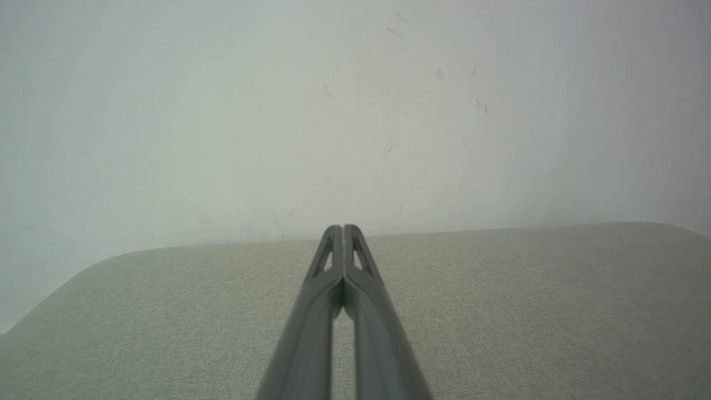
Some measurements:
1. The spot at pixel <261, 349> from the spot at pixel <251, 310>, distance?
A) 2.2 in
B) 1.0 in
A) 2.2 in
2. Would the spot at pixel <525, 45> be more than 10 in from the camera in this shot?
A) No
B) Yes
B) Yes
3. What's the z-distance of the spot at pixel <261, 349> from the camera?
A) 16.3 in
B) 10.3 in
B) 10.3 in
4. Would you say the spot at pixel <345, 19> lies more than 10 in from where the camera is?
A) Yes
B) No
A) Yes
5. camera to the spot at pixel <251, 310> longer than camera to the spot at pixel <616, 59>?
A) Yes
B) No
B) No
6. So how far is the spot at pixel <525, 45> from the spot at pixel <616, 59>?
A) 7.7 in
B) 4.0 in
A) 7.7 in
